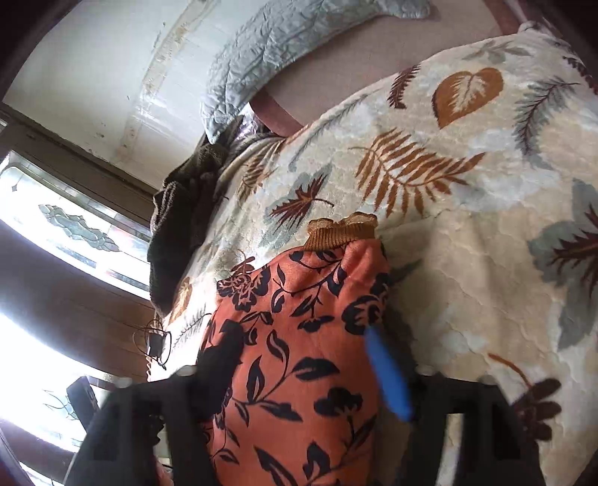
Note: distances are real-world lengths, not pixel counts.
Question: The spot at column 167, row 273 to the spot at column 225, row 160, how far?
Answer: 38.2 centimeters.

Question: What's the distance to the spot at column 140, row 344 from the camera position?
Answer: 85.0 centimeters.

Question: Give me the range from the camera to the spot at column 167, row 273.
Answer: 58.4 centimeters.

Question: Which is the closer of the two, the spot at column 462, row 119 or the spot at column 286, row 408?
Answer: The spot at column 286, row 408.

Question: Estimate depth: the spot at column 225, row 160.
Answer: 63.2 centimeters.

Question: Say the depth of the spot at column 212, row 274.
Answer: 40.0 centimeters.

Question: Would the spot at column 332, row 368 be more than 20 centimeters from the camera in this shot?
Answer: No.

